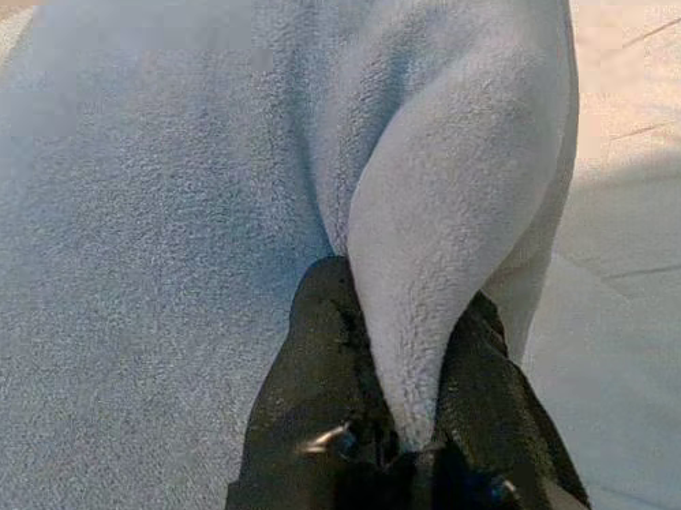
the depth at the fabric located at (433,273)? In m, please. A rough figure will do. 0.07 meters.
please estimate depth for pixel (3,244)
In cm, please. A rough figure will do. 11 centimeters.
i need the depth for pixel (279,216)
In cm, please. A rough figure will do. 10 centimeters.
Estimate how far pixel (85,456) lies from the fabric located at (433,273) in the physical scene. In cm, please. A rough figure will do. 6 centimeters.
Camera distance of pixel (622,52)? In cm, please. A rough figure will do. 47 centimeters.
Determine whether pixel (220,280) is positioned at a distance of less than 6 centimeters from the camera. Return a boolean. False
